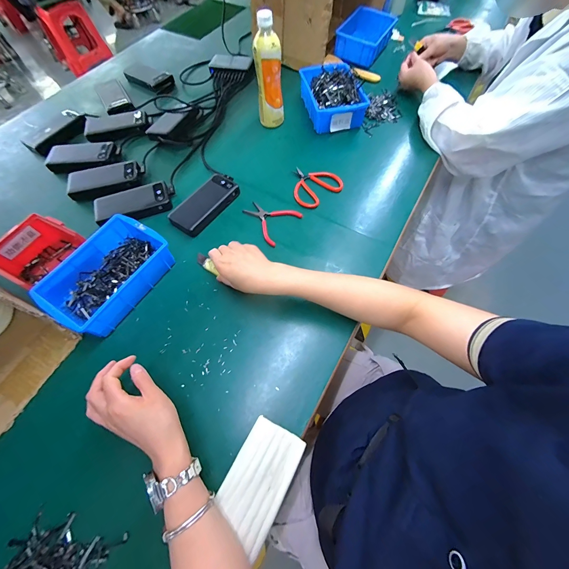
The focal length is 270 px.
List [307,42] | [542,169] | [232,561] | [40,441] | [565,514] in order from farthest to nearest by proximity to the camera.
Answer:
[307,42] → [542,169] → [40,441] → [232,561] → [565,514]

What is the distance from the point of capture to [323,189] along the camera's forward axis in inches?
23.86

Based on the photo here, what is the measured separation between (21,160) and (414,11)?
4.719 feet

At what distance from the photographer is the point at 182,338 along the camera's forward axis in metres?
0.465

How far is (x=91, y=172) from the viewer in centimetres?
62.2

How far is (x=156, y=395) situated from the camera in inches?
13.76

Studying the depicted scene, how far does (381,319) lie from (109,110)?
2.958ft

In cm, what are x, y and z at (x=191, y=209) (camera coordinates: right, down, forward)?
(-19.7, -15.9, 56.6)

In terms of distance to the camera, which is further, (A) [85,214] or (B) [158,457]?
(A) [85,214]

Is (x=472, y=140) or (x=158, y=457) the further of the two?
(x=472, y=140)

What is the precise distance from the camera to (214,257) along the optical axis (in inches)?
18.39

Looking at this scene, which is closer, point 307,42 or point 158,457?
point 158,457

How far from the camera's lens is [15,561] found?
33.8 cm

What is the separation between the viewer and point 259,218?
0.567 m

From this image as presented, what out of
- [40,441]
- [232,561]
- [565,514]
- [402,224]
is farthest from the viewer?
[402,224]

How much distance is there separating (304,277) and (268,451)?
10.00 inches

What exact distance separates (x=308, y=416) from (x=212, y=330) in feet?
0.699

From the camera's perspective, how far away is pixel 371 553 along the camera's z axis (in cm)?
24.8

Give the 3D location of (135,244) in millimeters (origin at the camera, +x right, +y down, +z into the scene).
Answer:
(-285, -76, 513)

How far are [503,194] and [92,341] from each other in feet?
3.312

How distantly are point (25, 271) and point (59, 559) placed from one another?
0.473 m

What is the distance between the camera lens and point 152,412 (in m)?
0.329

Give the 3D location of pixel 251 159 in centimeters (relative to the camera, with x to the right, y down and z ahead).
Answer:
(-8.3, -32.0, 68.3)
